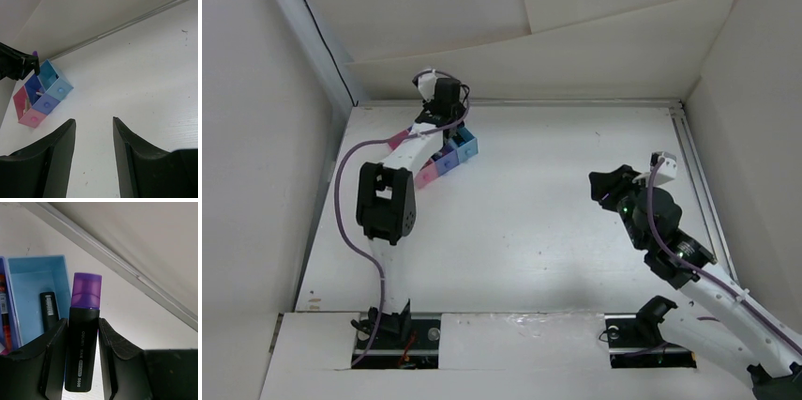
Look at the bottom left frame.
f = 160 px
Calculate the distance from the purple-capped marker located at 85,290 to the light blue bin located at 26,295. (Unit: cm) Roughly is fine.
About 16 cm

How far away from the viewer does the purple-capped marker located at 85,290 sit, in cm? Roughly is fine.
About 12 cm

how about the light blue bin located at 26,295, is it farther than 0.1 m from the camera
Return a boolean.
True

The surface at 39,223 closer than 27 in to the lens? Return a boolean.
True

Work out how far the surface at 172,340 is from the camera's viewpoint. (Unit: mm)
About 405 mm

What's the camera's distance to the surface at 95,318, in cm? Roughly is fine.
About 13 cm

